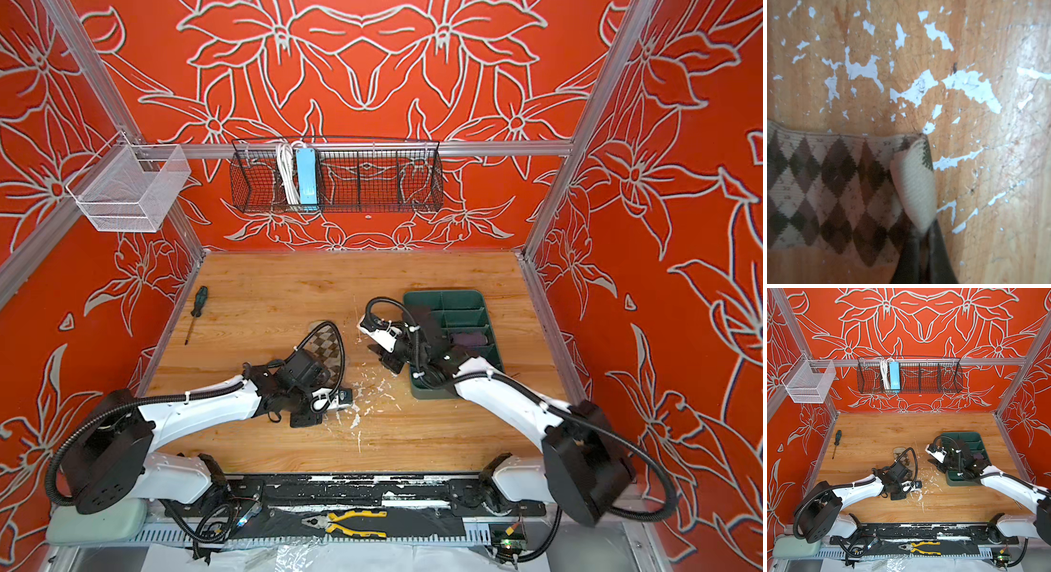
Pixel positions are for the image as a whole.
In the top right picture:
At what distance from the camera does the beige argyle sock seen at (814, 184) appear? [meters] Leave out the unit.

0.124

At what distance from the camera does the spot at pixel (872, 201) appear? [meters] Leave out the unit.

0.115

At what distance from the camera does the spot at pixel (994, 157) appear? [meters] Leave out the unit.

0.096

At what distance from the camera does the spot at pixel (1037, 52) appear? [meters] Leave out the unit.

0.084

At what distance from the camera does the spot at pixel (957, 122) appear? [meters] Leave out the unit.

0.099

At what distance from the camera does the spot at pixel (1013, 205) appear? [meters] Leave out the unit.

0.097

